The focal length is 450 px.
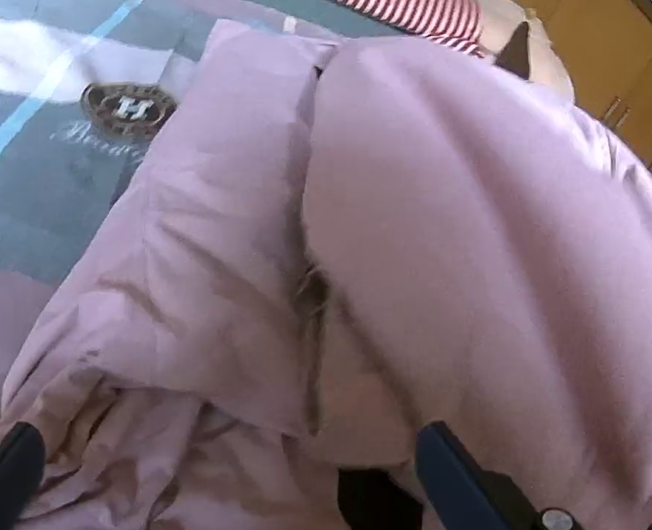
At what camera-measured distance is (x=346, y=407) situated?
0.153 m

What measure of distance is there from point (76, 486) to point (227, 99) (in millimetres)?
200

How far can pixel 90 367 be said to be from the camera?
126 mm

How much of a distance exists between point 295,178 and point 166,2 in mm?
406

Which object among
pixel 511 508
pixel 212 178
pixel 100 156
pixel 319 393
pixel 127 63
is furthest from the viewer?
pixel 127 63

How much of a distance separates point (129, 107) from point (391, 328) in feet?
0.805

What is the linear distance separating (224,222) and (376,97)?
8.5 centimetres

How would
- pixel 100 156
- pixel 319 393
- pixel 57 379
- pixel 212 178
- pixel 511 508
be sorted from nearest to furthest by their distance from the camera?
pixel 511 508, pixel 57 379, pixel 319 393, pixel 212 178, pixel 100 156

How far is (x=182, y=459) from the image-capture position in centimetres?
13.5

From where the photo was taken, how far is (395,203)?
16.7 centimetres

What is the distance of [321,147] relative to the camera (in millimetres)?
189

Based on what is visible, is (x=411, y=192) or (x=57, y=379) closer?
(x=57, y=379)

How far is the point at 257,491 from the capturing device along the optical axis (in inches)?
5.64

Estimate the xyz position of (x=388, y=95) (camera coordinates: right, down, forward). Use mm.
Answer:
(29, -72, 185)

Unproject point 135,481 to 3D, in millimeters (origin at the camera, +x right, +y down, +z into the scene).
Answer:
(-56, 67, 119)

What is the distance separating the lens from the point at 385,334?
156 millimetres

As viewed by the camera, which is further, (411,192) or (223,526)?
(411,192)

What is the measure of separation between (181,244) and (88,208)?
0.284ft

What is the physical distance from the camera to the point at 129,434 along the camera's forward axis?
0.419 ft

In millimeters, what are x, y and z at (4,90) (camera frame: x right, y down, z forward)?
(-219, -132, 245)

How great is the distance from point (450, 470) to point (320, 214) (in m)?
0.109

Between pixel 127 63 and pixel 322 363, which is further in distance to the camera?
pixel 127 63

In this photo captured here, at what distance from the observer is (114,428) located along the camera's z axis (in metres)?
0.126
